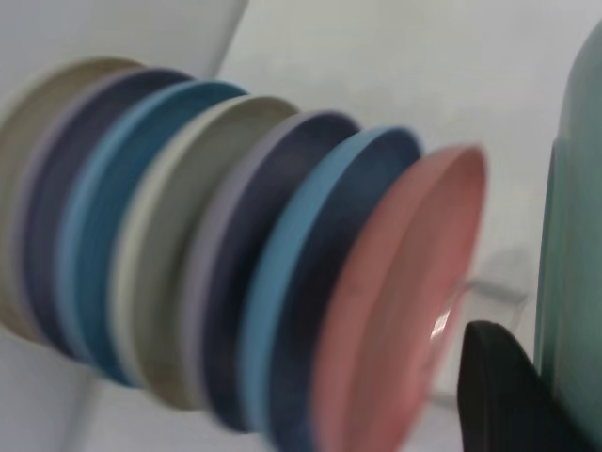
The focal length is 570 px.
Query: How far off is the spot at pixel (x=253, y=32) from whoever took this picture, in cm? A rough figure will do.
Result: About 51 cm.
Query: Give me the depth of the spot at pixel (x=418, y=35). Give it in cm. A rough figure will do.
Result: Maybe 47 cm.
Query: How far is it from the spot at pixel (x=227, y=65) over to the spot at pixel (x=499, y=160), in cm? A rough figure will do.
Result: Looks like 24 cm.
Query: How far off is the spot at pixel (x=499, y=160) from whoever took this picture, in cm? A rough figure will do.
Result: I'd estimate 43 cm.
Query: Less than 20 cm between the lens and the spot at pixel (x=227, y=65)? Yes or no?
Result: No.
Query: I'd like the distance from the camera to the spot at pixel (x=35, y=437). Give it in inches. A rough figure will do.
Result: Around 18 in.
